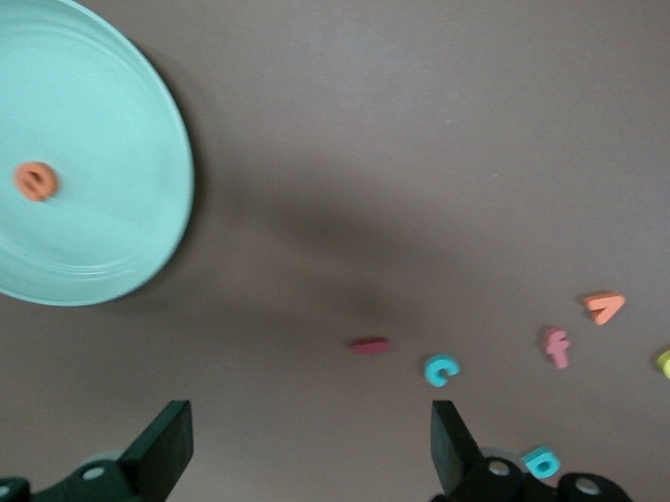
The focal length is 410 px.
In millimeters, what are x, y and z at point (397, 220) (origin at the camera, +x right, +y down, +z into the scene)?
(42, -25, 288)

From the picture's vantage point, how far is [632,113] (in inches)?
10.39

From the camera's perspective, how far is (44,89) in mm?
262

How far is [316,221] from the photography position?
28.9cm

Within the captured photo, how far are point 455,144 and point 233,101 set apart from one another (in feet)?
0.493

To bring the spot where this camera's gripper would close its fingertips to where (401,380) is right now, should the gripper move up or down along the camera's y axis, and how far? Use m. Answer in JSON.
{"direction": "down", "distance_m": 0.039}

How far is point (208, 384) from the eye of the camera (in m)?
0.332

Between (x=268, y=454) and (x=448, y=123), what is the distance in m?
0.305

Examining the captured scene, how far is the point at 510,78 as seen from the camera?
0.850ft

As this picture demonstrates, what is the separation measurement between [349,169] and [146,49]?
0.152 metres

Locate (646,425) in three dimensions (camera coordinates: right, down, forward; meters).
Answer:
(0.257, 0.142, 0.336)

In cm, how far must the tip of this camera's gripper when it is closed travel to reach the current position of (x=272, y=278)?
15.1

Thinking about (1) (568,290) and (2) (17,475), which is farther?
(2) (17,475)

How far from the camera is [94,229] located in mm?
289

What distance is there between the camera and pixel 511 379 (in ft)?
1.066

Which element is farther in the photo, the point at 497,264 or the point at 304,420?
the point at 304,420

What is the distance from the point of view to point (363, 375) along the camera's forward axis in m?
0.327

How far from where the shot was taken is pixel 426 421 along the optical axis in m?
0.339

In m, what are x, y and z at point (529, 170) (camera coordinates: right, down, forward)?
(0.131, -0.058, 0.276)

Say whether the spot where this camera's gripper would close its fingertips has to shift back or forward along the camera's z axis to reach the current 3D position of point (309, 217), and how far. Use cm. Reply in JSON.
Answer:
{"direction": "forward", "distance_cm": 12.4}

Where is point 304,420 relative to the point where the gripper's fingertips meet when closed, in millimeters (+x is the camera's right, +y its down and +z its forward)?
(-19, 77, 177)

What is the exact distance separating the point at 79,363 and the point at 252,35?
0.940ft

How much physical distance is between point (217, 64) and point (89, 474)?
0.784ft

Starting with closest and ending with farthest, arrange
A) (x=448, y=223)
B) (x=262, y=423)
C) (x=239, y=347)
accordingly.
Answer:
(x=448, y=223), (x=239, y=347), (x=262, y=423)

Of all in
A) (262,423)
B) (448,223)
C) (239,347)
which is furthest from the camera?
(262,423)

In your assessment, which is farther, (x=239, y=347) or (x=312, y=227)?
(x=239, y=347)

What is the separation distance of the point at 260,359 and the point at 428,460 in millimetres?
173
